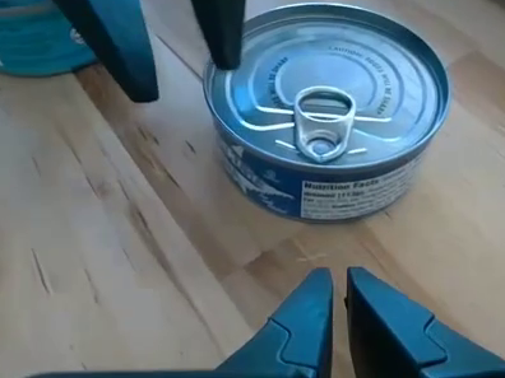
(1) Find the gripper displacement, left-right and up-down in the camera view, that aligns it with the blue-sided tin at (330, 103).
Solution: left 0.002 m / up 0.041 m
(2) How far is it, along the gripper's heading, from the fingertips to the blue-sided tin at (330, 103)?
Solution: 0.045 m
